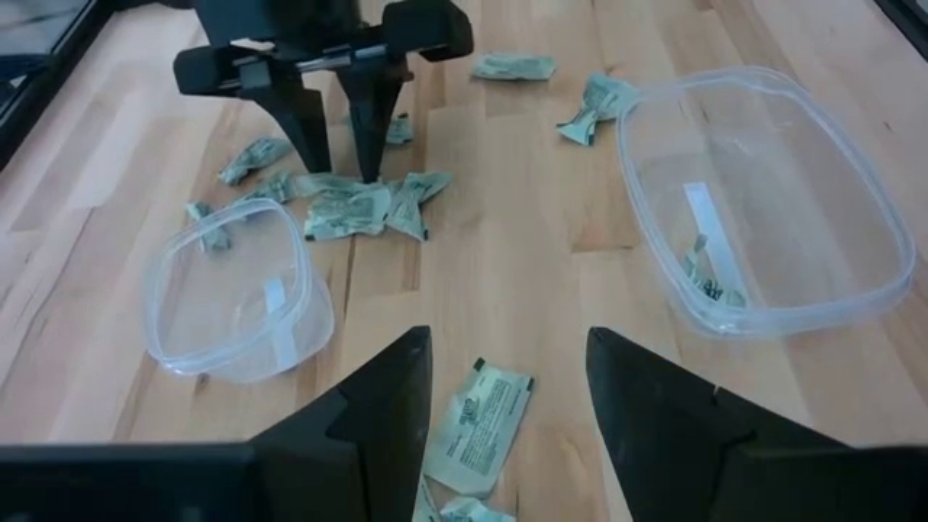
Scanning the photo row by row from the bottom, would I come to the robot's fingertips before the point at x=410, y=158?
yes
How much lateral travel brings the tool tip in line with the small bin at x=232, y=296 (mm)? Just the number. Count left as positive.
159
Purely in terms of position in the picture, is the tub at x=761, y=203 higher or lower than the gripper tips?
higher
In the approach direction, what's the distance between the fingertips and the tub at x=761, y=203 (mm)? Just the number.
156
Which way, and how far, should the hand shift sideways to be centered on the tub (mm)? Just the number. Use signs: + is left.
-151
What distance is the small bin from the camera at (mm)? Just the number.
295
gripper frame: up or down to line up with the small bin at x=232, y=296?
down
